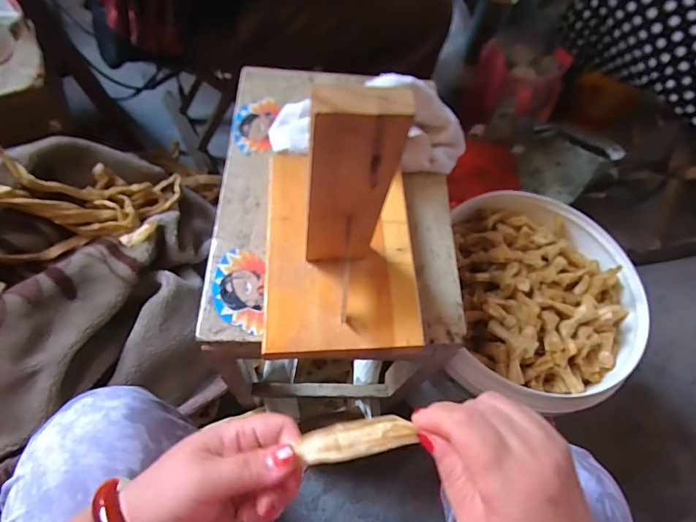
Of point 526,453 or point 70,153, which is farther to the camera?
point 70,153

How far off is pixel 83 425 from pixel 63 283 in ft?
1.236

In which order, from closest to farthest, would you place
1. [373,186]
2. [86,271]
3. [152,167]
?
1. [373,186]
2. [86,271]
3. [152,167]

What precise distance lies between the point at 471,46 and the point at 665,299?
745mm

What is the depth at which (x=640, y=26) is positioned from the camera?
79.8 cm

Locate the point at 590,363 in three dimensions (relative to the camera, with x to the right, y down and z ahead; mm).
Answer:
(308, 131, 544)

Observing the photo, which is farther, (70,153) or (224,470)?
(70,153)

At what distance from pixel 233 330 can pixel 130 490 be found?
147 mm

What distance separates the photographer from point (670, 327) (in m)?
0.960

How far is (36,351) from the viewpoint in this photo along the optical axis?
1.830ft

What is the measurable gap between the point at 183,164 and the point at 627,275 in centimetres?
86.3

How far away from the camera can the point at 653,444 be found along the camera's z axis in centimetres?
78.7

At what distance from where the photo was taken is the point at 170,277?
2.253 ft

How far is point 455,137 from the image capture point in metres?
0.478

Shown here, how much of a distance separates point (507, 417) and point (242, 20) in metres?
0.656

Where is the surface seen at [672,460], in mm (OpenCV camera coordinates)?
(593, 364, 781)

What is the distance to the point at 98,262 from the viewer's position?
646 mm

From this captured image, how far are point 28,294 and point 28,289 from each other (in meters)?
0.010

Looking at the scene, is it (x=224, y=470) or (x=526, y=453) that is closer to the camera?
(x=526, y=453)

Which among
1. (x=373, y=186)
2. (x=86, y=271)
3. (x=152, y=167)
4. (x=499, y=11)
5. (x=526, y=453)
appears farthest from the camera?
(x=499, y=11)

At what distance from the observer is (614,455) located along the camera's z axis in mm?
785

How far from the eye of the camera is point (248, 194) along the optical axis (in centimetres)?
44.7

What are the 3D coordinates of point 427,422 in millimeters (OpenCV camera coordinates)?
(47, 96, 255)
